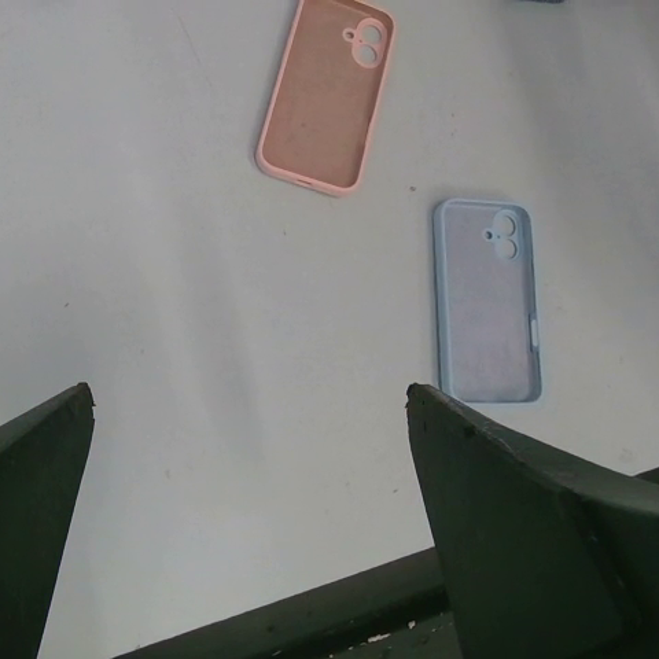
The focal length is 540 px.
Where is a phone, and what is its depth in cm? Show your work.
Pixel: (319, 126)
Endpoints: (278, 79), (378, 107)
Span in pixels = sqrt((378 - 278)^2 + (107 - 79)^2) = 104 px
Actual span ≈ 7.7 cm
Depth = focal length * actual span / span in pixels = 540 * 7.7 / 104 = 40.0 cm
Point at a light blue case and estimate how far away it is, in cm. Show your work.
Pixel: (486, 298)
Endpoints: (481, 201), (491, 402)
Span in pixels = sqrt((491 - 481)^2 + (402 - 201)^2) = 201 px
Actual span ≈ 15.1 cm
Depth = focal length * actual span / span in pixels = 540 * 15.1 / 201 = 40.6 cm
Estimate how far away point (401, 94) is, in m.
0.402
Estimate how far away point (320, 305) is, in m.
0.369
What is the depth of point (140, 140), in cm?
36.0
